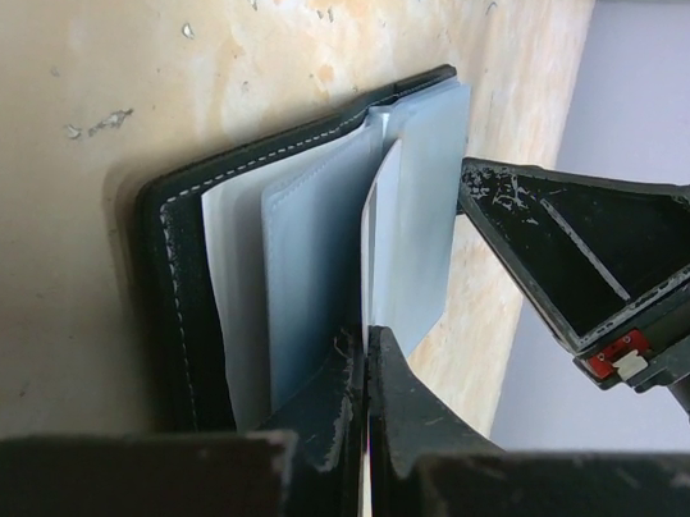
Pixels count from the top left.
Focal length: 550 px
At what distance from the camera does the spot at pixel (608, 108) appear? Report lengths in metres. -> 0.666 m.
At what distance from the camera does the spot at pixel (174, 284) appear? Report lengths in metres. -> 0.090 m.
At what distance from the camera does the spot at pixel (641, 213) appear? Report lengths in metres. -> 0.183 m.
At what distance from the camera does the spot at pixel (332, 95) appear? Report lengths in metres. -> 0.133 m.
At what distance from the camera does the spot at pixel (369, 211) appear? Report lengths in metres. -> 0.144 m.
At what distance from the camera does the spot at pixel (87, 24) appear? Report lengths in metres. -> 0.073 m.
